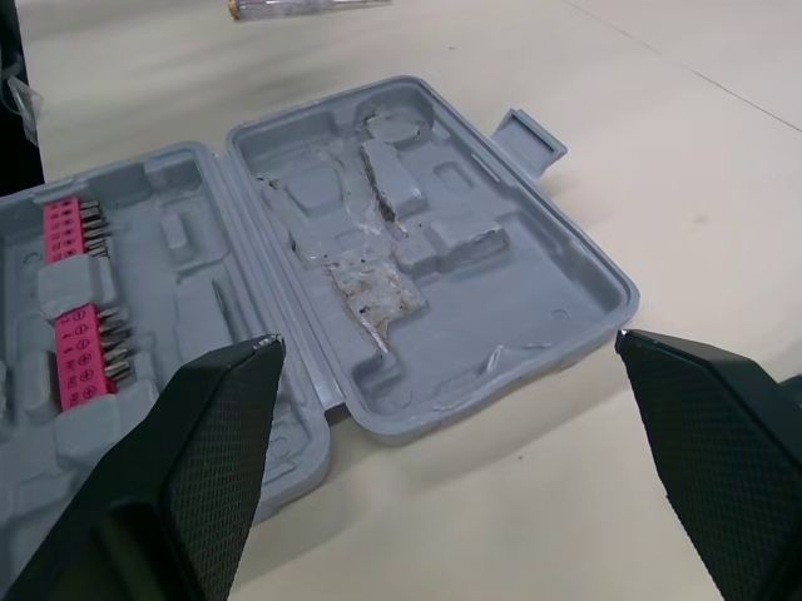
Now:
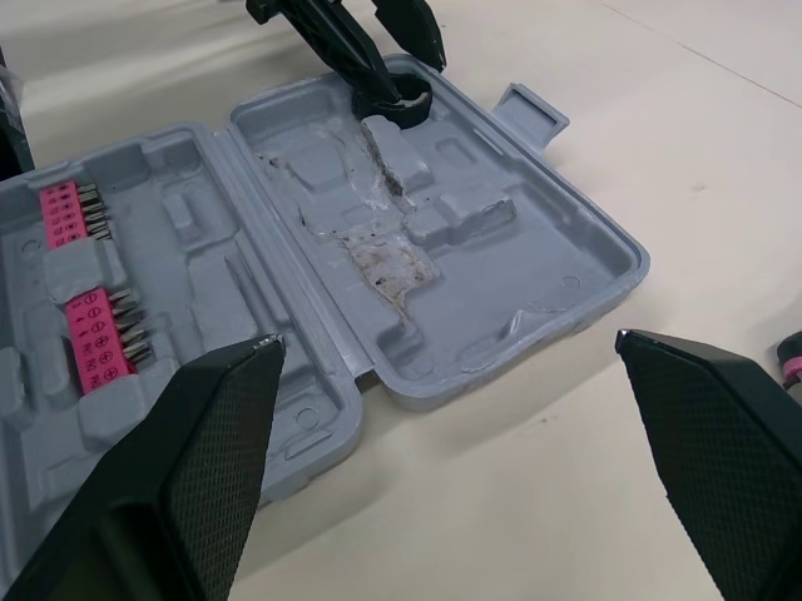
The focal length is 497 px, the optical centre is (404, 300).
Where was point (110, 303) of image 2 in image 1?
[98, 321]
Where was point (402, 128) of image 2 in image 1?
[400, 152]
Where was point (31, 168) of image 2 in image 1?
[40, 182]
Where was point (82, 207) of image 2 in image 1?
[82, 223]
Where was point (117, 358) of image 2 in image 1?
[97, 377]
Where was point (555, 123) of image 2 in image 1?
[552, 151]
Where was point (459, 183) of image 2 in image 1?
[453, 210]
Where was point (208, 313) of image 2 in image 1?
[190, 335]
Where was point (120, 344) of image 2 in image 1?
[103, 363]
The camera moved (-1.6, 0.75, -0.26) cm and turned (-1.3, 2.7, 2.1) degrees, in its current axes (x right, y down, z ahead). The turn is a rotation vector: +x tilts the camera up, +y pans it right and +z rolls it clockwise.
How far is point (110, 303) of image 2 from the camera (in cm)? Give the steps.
Match in image 1: (98, 321)
Lens distortion: small
Without the rotation = (98, 321) rotated by (1.3, -2.7, -2.1) degrees = (66, 322)
Parallax in x = 66 - 110 = -44 px
Pixels from centre = 66 - 404 = -338 px
Depth = (focal length · move right - pixels from centre · move ahead) / parallax = (497 · (-1.6) - (-338) · (-0.26)) / (-44) = (-795.2 - 87.88) / (-44) = -883.08 / (-44) = 20.1 cm
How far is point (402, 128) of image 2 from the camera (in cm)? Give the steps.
Match in image 1: (400, 152)
Lens distortion: small
Without the rotation = (400, 152) rotated by (1.3, -2.7, -2.1) degrees = (371, 140)
Parallax in x = 371 - 402 = -31 px
Pixels from centre = 371 - 404 = -33 px
Depth = (focal length · move right - pixels from centre · move ahead) / parallax = (497 · (-1.6) - (-33) · (-0.26)) / (-31) = (-795.2 - 8.58) / (-31) = -803.78 / (-31) = 25.9 cm
